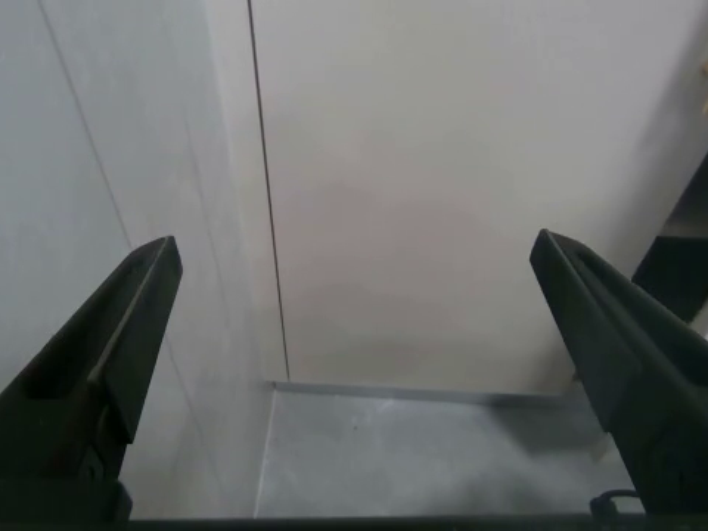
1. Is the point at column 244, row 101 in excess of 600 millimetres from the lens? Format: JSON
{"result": false}
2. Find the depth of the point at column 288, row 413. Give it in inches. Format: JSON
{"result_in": 29.5}
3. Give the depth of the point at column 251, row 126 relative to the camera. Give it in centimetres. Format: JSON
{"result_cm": 42.8}
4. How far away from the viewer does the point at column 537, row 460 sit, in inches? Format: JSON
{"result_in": 29.5}
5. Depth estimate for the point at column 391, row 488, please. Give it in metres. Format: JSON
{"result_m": 0.698}
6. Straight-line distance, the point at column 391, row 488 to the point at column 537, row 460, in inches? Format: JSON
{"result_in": 9.2}
